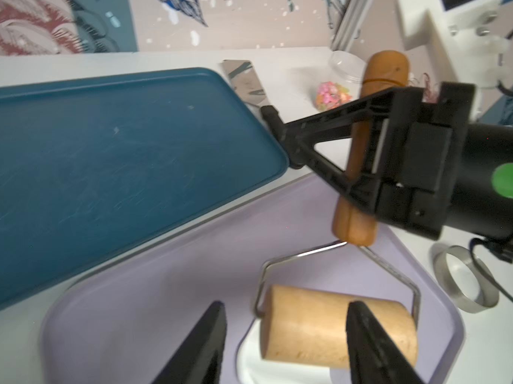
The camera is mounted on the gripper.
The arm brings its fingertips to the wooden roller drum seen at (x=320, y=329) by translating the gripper 2 centimeters to the right, 5 centimeters down and 3 centimeters forward.
